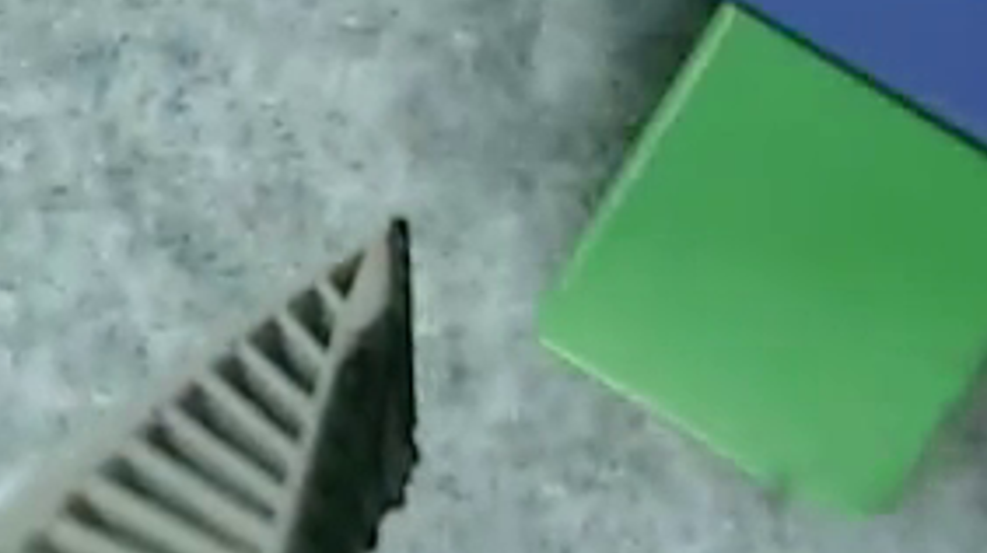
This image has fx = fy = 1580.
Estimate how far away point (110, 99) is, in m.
0.151
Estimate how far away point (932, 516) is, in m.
0.150
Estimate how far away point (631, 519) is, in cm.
15.2
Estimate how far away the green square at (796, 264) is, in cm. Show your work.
Actual span ≈ 3.6 cm
Endpoints: (626, 159), (975, 375)
Span in the image = √((975 − 626)² + (375 − 159)²) = 410 px
Depth = focal length × actual span ÷ span in the image = 1580 × 3.6 ÷ 410 = 13.9 cm
